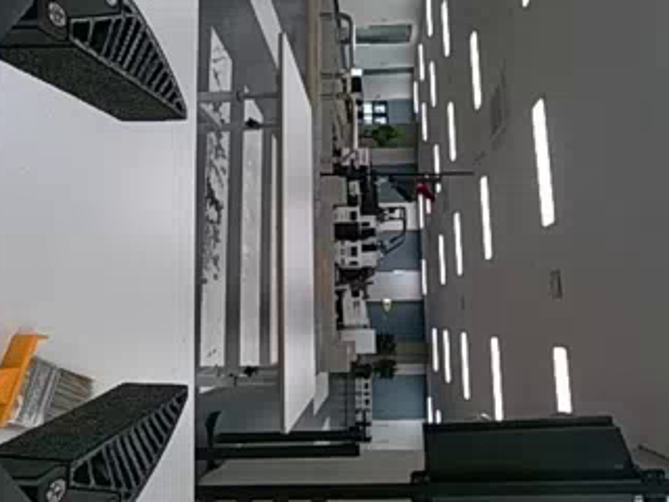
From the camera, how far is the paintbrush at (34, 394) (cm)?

About 33.0 centimeters from the camera.

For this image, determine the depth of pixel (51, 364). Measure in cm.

34.7 centimeters or so.

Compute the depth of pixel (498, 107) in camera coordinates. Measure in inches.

About 238.4 inches.

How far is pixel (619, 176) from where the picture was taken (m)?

3.093 meters or so.

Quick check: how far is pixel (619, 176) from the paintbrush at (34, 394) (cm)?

Somewhere around 360.1 centimeters.

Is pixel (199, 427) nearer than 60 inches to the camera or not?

no

